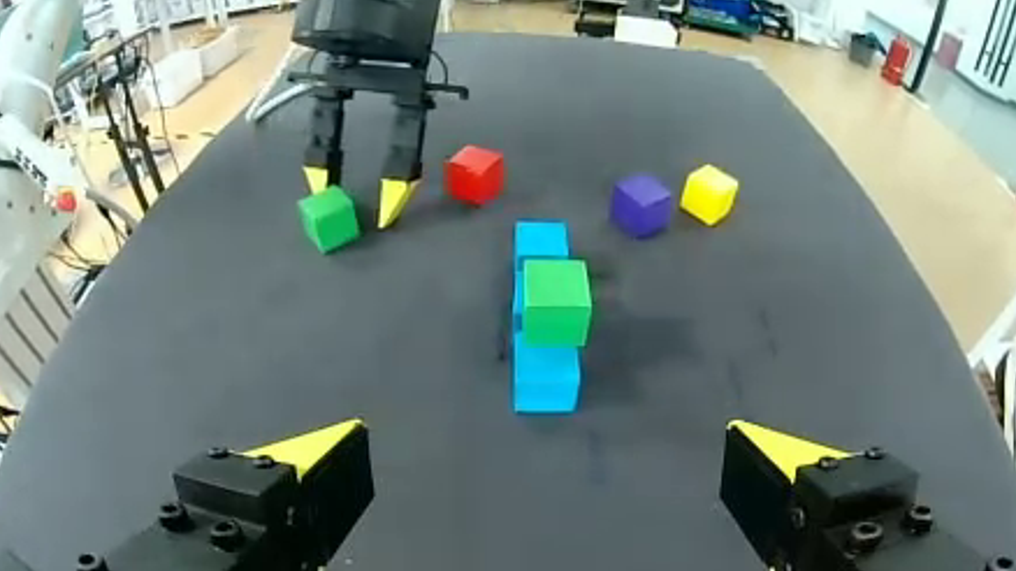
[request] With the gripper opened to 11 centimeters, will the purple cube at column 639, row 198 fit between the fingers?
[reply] yes
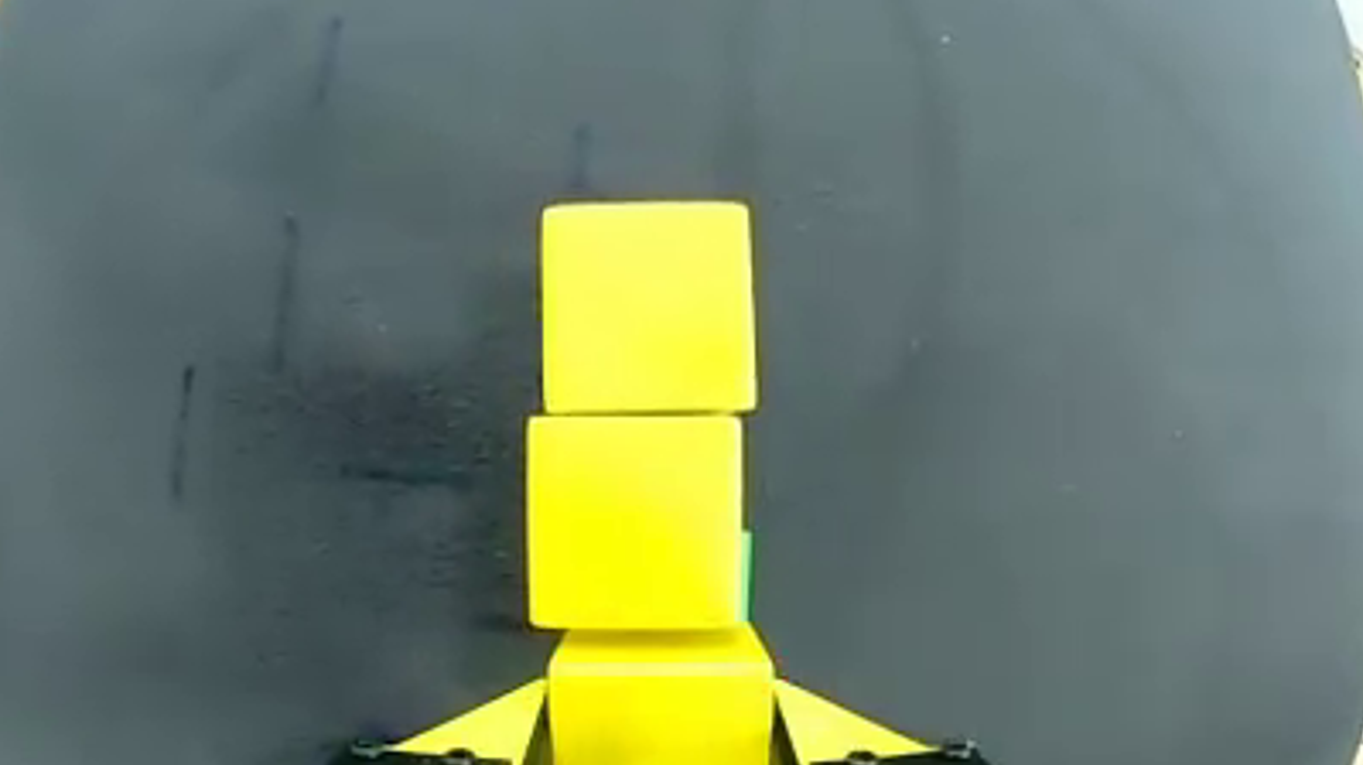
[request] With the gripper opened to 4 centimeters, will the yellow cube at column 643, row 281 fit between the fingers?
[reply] yes
